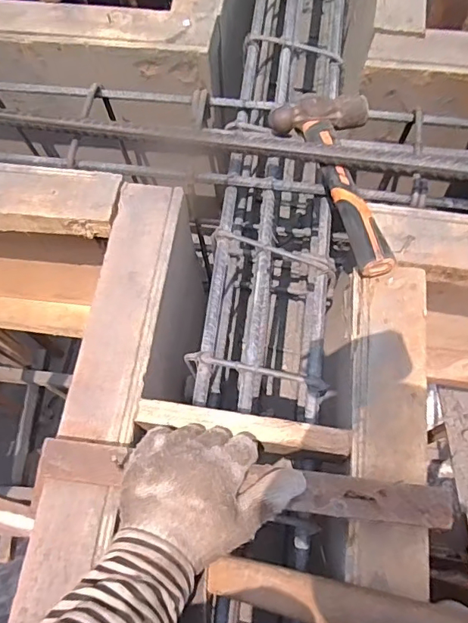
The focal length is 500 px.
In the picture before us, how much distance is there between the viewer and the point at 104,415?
469mm

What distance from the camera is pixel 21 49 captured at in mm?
674

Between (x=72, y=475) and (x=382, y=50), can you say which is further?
(x=382, y=50)

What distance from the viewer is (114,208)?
558 millimetres

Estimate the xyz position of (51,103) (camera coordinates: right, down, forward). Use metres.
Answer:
(-0.276, -0.313, 0.761)

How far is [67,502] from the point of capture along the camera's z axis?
0.43m

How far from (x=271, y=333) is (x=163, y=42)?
491 millimetres

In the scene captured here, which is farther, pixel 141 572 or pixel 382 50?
pixel 382 50

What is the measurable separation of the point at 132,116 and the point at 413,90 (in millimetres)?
405

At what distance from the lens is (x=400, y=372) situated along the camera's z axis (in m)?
0.48

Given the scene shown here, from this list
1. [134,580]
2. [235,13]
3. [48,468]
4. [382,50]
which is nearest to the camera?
[134,580]

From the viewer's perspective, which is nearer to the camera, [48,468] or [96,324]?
[48,468]

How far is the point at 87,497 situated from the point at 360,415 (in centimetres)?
25.9

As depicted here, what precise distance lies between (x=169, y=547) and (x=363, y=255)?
319 mm

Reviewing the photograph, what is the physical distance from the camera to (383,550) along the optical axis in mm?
421

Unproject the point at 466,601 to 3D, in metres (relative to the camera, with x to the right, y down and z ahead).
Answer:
(0.344, 0.431, 0.729)

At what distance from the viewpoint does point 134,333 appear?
499 millimetres

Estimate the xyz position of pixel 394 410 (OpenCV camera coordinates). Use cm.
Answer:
(15.1, 9.4, 46.6)

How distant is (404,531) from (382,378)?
137 mm

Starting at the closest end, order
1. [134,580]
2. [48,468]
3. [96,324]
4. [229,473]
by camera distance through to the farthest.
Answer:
[134,580], [229,473], [48,468], [96,324]

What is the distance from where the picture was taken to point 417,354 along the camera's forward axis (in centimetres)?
48.5

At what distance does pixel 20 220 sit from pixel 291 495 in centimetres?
42.7

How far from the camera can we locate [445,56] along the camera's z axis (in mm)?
629
